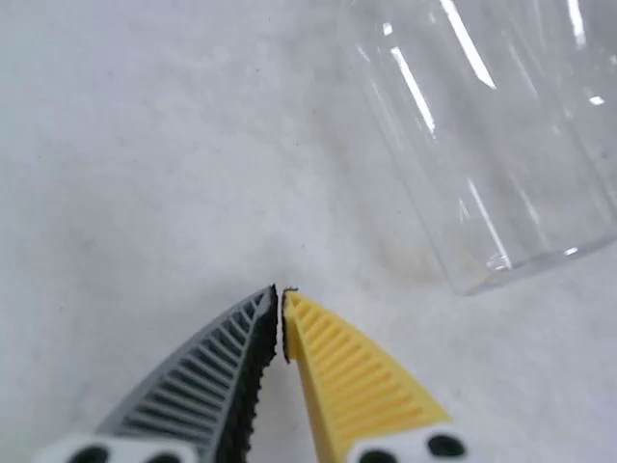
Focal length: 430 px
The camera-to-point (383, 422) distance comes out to 8.5 cm.
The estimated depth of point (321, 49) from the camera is 15.6 cm.
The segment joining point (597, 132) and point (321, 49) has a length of 9.3 cm.
